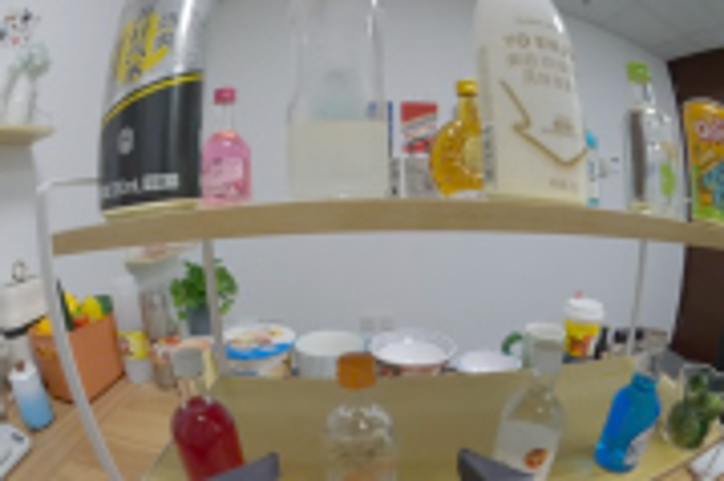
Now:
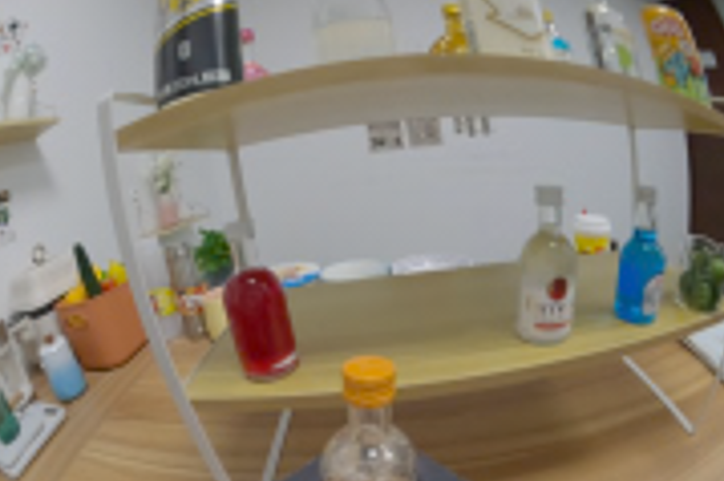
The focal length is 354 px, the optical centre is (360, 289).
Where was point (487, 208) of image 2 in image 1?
[477, 268]
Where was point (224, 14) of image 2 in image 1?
[182, 89]
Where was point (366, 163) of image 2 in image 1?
hidden
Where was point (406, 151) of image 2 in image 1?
hidden
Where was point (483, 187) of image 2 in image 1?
[475, 248]
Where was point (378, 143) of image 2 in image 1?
hidden
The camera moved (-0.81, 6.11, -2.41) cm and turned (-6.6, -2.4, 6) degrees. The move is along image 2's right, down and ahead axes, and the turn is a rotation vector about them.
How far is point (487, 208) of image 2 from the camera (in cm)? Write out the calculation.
Same point in image 1: (477, 268)
Lens distortion: too large to triangulate
Depth by eye ≈ 196.4 cm
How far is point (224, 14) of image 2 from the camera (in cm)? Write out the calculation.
Same point in image 1: (182, 89)
Lens distortion: too large to triangulate
Depth by eye ≈ 14.2 cm
